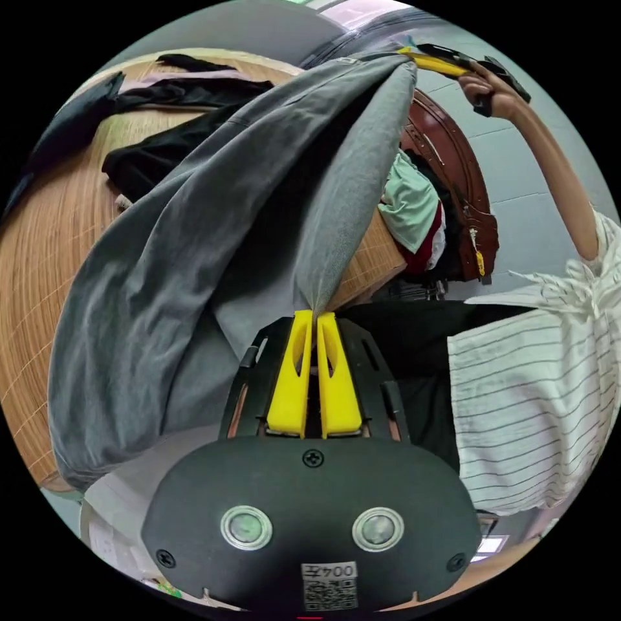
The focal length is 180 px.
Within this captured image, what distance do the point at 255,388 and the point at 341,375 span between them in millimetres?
38

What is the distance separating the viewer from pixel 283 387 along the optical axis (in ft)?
0.240

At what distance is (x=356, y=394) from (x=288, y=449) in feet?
0.121

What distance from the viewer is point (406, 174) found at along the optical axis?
61.9 centimetres

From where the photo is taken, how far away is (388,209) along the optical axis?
2.232 feet

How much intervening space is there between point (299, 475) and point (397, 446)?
33 mm

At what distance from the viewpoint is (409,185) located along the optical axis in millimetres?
616

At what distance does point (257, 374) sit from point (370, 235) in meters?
0.685

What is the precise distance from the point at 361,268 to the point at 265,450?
58.1cm

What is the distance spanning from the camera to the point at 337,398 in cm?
7.1

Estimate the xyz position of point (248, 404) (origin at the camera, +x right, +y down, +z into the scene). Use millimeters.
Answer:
(-26, 36, 66)

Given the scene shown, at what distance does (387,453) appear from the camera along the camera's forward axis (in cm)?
4.6

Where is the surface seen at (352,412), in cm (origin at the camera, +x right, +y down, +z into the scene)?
(1.5, 3.8, 6.6)

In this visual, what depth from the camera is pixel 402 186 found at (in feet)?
2.027

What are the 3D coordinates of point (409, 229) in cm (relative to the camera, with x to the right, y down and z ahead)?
(45.5, -41.2, 74.0)

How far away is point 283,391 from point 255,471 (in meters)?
0.034

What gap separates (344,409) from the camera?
0.067m

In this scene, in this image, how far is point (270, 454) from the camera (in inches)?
1.82
